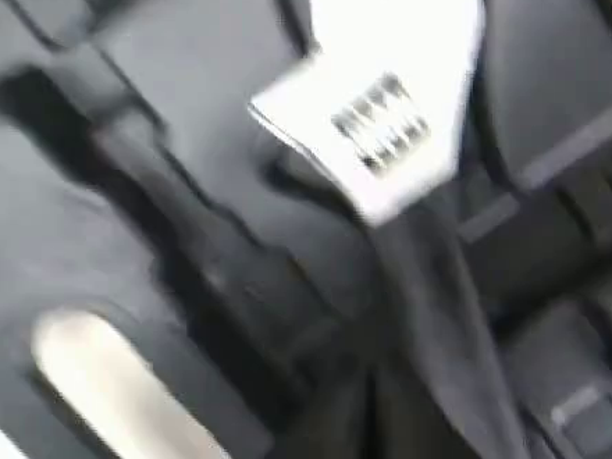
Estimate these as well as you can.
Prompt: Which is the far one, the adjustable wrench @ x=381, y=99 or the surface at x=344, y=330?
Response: The surface at x=344, y=330

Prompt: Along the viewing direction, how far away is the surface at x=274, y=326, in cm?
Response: 17.1 cm

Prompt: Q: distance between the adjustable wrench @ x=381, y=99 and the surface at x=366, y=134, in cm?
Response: 0.8 cm

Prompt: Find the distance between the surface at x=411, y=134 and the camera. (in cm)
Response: 14.0 cm

